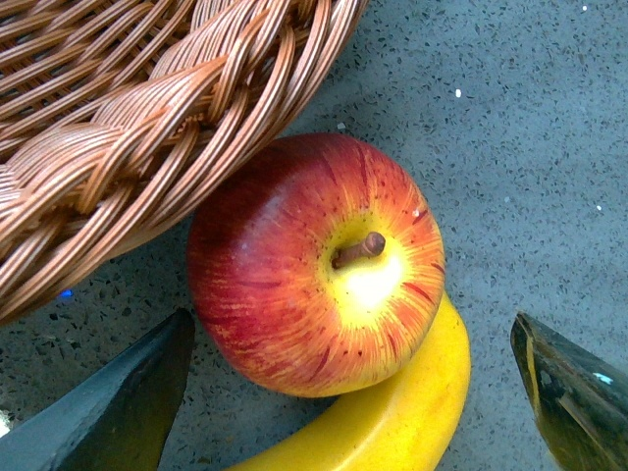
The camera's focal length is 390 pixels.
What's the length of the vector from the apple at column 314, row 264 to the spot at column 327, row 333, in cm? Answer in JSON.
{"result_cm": 1.6}

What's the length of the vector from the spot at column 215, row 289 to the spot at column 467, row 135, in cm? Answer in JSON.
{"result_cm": 14.0}

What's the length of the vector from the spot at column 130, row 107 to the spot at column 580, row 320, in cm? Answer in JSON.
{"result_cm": 23.4}

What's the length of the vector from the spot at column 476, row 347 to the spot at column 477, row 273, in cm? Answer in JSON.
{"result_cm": 3.6}

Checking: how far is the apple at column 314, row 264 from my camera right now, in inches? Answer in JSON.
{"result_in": 3.5}

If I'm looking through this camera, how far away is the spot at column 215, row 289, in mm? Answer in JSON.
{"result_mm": 88}

